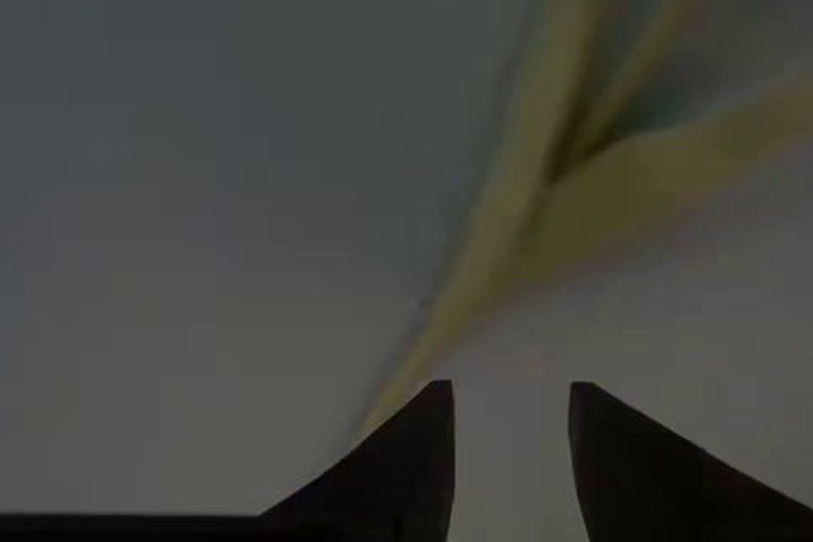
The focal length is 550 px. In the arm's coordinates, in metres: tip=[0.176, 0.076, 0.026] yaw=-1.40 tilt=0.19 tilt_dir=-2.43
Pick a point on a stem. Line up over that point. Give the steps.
Stem: pixel (493, 254)
Going straight down, the gripper lands at: (491, 307)
Offset right in the image ≈ 0.000 m
Offset up in the image ≈ 0.015 m
Image right, in the arm's axes = (cos(yaw), sin(yaw)) = (cos(-1.40), sin(-1.40)) = (0.170, -0.985)
Image up, in the arm's axes = (-sin(yaw), cos(yaw)) = (0.985, 0.170)
Move = offset right · image right + offset up · image up = 0.000 · (0.170, -0.985) + 0.015 · (0.985, 0.170) = (0.015, 0.003) m
New position = tip + move = (0.176, 0.076) + (0.015, 0.003) = (0.191, 0.079) m
Distance to move = √(0.015² + 0.003²) = 0.015 m
Already lined up (within 0.02 m)? 0.015 < 0.02, so yes
